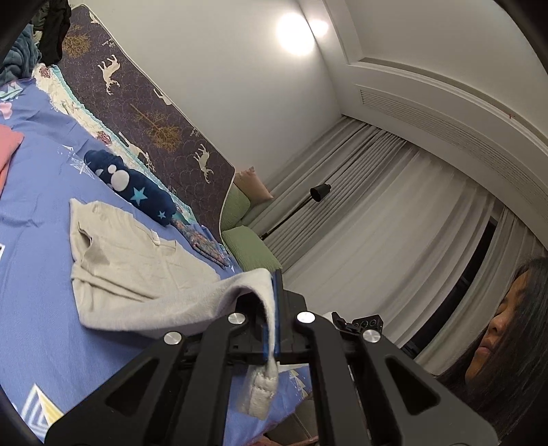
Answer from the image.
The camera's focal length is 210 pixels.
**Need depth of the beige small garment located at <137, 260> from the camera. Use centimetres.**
34.5 centimetres

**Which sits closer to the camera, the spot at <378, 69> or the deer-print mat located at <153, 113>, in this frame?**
the deer-print mat located at <153, 113>

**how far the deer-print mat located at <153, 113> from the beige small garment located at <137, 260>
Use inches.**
44.4 inches

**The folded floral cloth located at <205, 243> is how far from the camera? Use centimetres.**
74.5 centimetres

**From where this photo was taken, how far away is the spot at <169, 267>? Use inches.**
17.2 inches

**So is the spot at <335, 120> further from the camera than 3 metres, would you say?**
no

